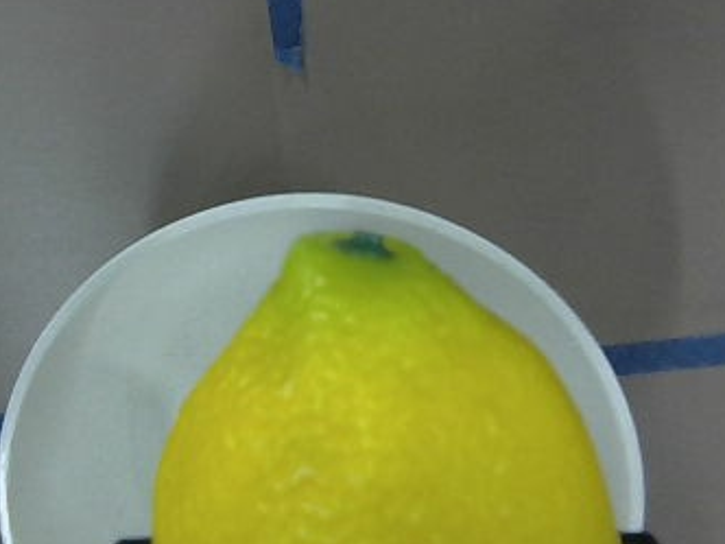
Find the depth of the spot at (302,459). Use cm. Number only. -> 12.5
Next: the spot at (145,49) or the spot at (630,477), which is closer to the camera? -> spot at (630,477)
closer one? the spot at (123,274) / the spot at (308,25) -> spot at (123,274)
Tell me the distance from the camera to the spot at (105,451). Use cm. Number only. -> 27.9
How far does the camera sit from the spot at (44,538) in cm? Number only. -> 25.4
